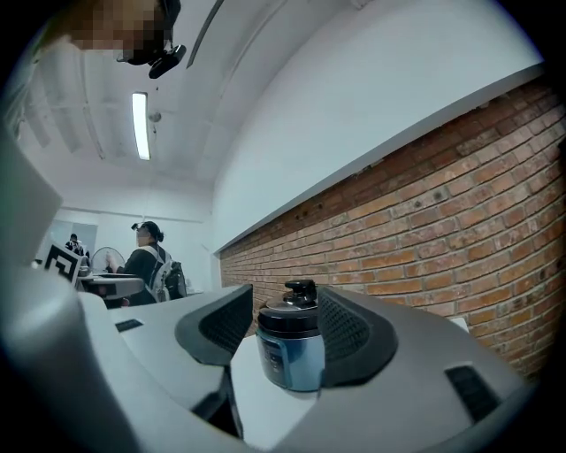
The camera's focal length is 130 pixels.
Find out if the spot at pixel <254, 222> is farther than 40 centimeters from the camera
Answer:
Yep
